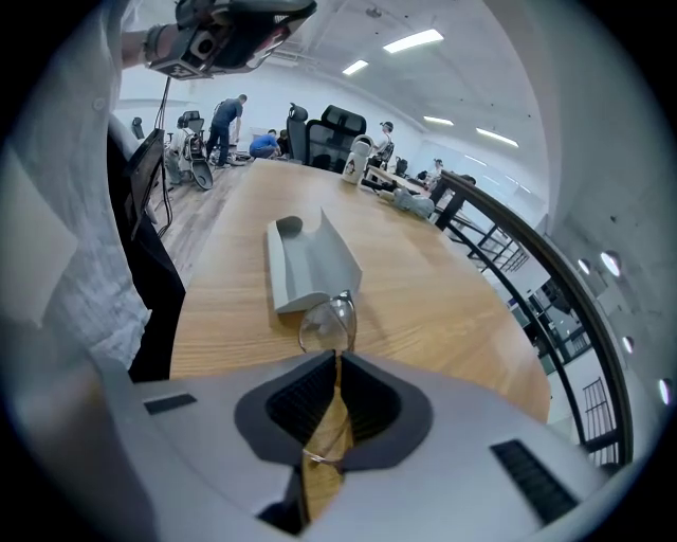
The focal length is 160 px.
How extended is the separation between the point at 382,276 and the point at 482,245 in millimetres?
2139

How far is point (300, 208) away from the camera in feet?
1.183

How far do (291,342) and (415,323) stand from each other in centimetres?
17.9

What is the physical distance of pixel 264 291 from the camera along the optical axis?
0.180 meters

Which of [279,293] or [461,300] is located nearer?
[279,293]

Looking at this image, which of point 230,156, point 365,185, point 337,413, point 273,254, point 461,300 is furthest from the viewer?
point 230,156

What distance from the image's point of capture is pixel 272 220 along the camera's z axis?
0.287 m

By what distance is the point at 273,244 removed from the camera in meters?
0.220

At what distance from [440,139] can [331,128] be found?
19.523 feet

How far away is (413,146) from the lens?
4.897 metres

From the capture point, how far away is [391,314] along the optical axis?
0.725 ft

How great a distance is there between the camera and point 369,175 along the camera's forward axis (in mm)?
1756

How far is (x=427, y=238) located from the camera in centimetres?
51.1

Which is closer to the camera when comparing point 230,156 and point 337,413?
point 337,413

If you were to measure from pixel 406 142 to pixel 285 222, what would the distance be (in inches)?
278.30

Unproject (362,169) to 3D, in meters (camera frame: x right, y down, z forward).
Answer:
(0.099, -0.469, 0.661)

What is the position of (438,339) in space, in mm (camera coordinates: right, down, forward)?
(152, 107, 213)

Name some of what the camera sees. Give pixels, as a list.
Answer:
- grey glasses case (309, 259)
